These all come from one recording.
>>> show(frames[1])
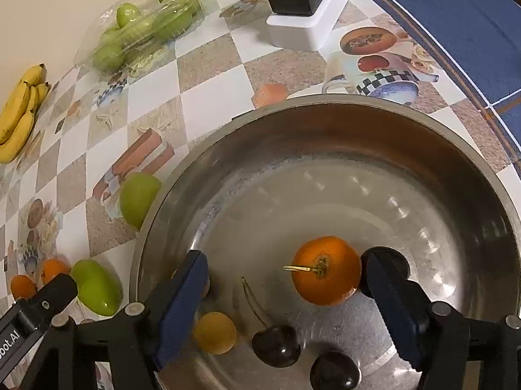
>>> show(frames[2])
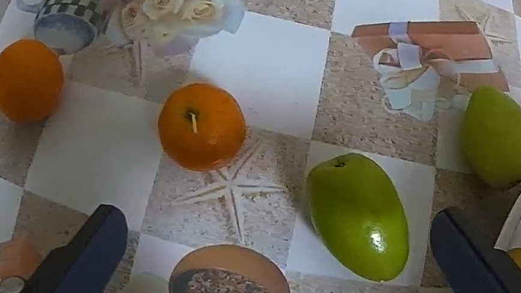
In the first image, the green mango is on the left.
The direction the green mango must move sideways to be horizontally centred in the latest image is left.
